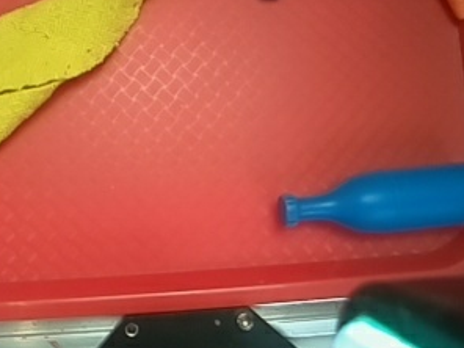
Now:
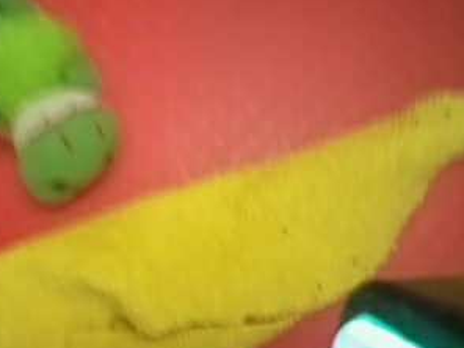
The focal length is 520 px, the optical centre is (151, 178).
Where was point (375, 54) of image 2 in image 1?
out of view
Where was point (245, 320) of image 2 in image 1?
[23, 87]
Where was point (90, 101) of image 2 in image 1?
out of view
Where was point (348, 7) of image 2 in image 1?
out of view
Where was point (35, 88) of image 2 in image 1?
out of view
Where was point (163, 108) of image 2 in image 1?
out of view
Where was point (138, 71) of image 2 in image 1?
out of view
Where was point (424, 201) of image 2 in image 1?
[140, 20]
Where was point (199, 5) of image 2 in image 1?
out of view
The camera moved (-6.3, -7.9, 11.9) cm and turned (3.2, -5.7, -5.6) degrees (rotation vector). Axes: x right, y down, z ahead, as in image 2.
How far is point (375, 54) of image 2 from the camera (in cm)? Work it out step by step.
In image 1: out of view, so can't triangulate
Depth by eye ≈ 18.4 cm
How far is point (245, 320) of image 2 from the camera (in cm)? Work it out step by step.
In image 1: (23, 87)
Lens distortion: small
Corrected for the turn = (23, 87) rotated by (-3.2, 5.7, 5.6) degrees = (85, 109)
Shift in y = 109 − 320 = -211 px
Pixels from centre = 109 − 178 = -69 px
Depth = (focal length × move down − pixels from centre × move ahead) ÷ shift = (520 × (-7.9) − (-69) × 11.9) ÷ (-211) = (-4108 − (-821.1)) ÷ (-211) = -3286.9 ÷ (-211) = 15.6 cm
